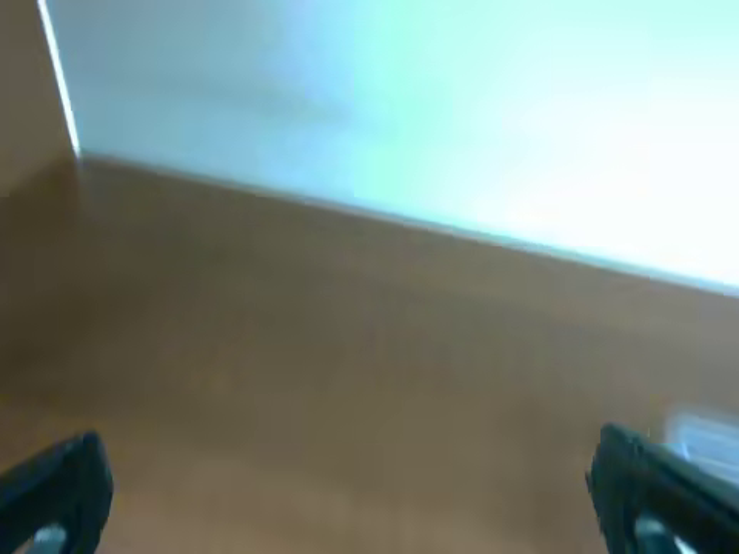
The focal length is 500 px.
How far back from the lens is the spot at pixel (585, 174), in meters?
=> 0.638
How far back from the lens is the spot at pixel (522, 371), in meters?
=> 0.497
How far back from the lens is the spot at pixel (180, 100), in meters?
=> 0.682
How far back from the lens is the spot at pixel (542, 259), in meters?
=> 0.666
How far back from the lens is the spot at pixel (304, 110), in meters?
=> 0.657
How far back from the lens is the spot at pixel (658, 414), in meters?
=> 0.475
